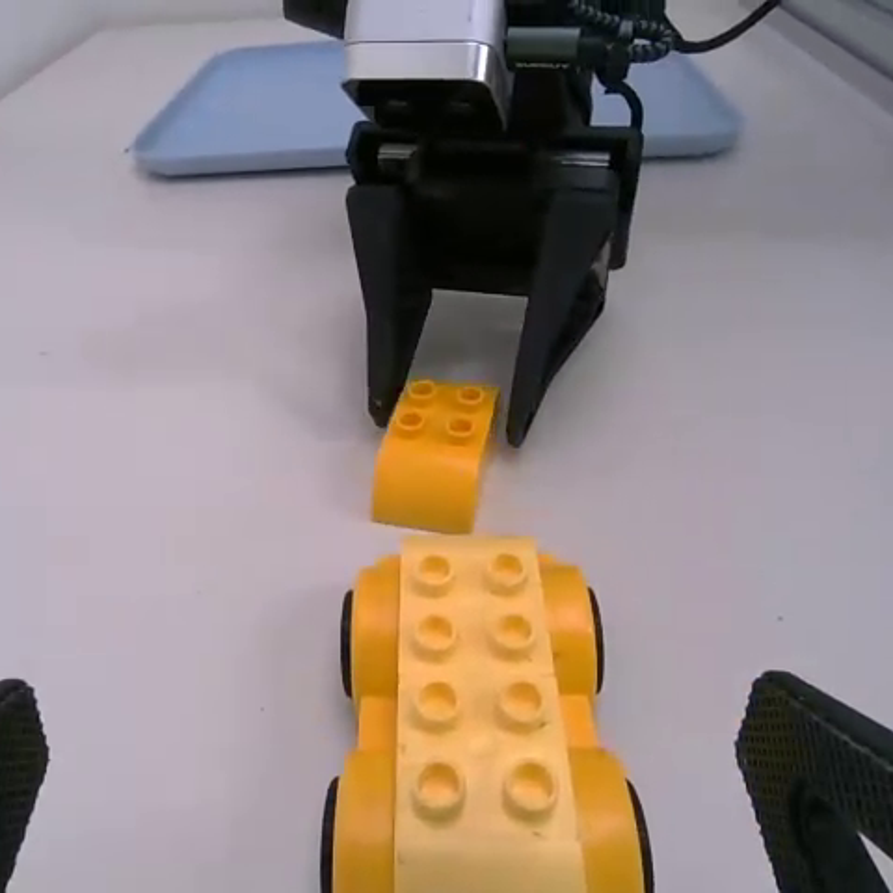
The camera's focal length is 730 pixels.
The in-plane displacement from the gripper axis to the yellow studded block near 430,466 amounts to 0.012 m right and 0.028 m down.
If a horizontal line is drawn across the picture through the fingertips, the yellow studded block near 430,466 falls above it.
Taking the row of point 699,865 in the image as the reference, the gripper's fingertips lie above it.
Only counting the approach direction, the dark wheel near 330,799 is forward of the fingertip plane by 0.030 m.
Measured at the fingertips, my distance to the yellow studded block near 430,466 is 0.130 m.
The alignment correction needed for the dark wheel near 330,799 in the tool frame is 0.013 m left and 0.054 m down.
